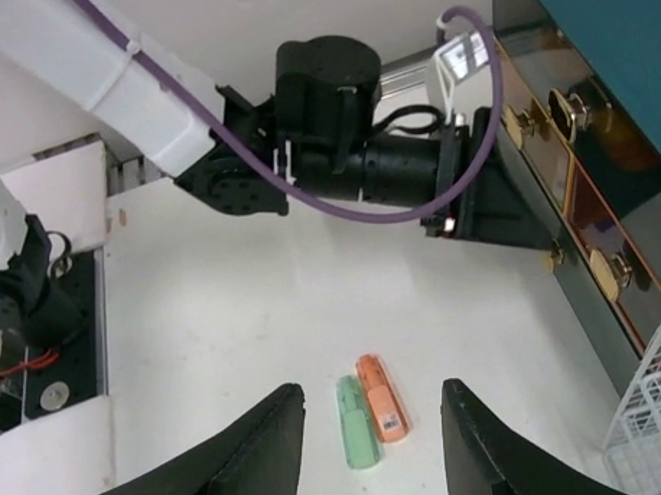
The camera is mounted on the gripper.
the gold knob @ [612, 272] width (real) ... 25 mm
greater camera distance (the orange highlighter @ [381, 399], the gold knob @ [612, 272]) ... the orange highlighter
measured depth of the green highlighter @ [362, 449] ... 473 mm
